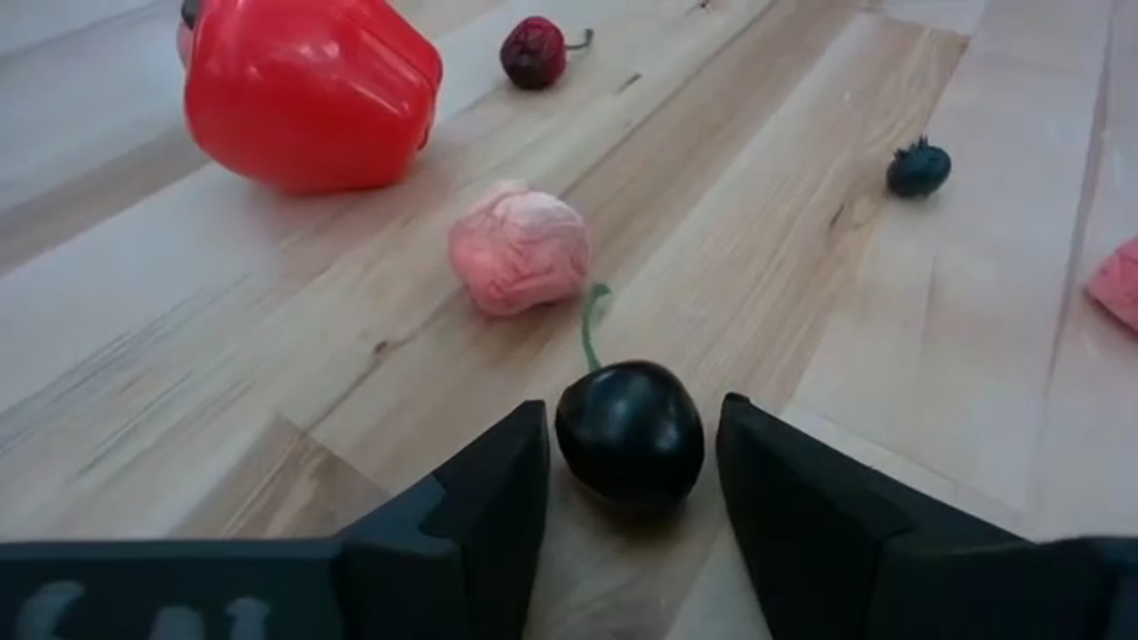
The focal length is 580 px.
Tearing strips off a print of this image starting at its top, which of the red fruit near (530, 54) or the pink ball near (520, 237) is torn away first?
the red fruit
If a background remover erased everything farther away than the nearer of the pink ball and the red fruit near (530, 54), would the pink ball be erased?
no
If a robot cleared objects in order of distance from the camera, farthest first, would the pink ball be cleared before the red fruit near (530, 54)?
no
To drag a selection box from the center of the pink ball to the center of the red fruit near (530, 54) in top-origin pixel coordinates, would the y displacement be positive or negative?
negative
